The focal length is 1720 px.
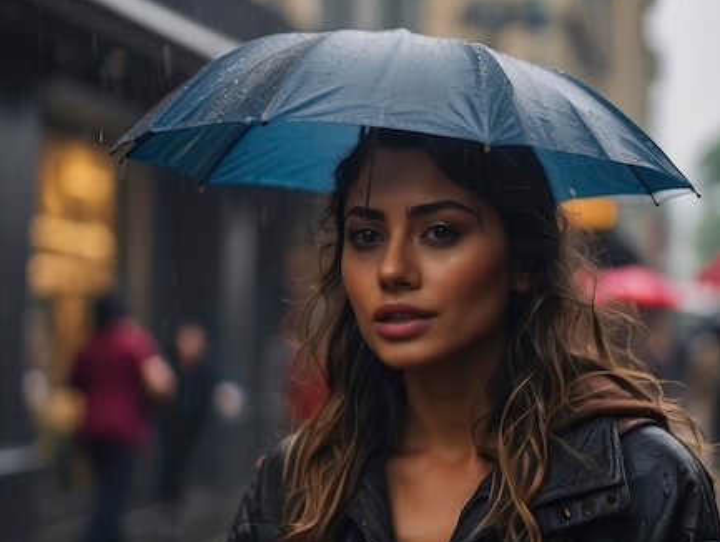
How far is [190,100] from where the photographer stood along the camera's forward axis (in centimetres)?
284

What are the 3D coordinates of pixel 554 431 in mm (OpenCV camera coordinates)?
(285, 235, 2517)

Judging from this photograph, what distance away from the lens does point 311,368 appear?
3053mm

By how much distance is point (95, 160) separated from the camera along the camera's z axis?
595 inches

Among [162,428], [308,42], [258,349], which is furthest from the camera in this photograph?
[258,349]

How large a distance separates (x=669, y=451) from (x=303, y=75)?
2.70 feet

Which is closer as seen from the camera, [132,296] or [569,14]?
[132,296]

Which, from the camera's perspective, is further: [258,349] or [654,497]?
[258,349]

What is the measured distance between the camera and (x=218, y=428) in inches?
688

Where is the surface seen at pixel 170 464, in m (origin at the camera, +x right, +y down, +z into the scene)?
(-1.56, 1.59, 14.13)

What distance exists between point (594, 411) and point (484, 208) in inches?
13.7

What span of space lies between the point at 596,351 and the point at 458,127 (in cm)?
47

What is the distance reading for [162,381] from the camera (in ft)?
37.4

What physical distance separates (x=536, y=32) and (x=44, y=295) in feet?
103

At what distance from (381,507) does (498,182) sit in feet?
1.75

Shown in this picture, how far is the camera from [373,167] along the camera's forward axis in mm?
2625

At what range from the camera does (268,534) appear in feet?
8.66

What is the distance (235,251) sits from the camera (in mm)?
17798

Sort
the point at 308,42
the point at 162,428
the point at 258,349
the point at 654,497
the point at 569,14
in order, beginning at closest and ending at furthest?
1. the point at 654,497
2. the point at 308,42
3. the point at 162,428
4. the point at 258,349
5. the point at 569,14

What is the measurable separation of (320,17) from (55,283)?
8.98 m

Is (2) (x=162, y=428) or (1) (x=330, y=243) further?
(2) (x=162, y=428)

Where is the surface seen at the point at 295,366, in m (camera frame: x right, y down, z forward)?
(-0.12, 0.18, 3.20)

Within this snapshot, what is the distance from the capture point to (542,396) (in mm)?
2581
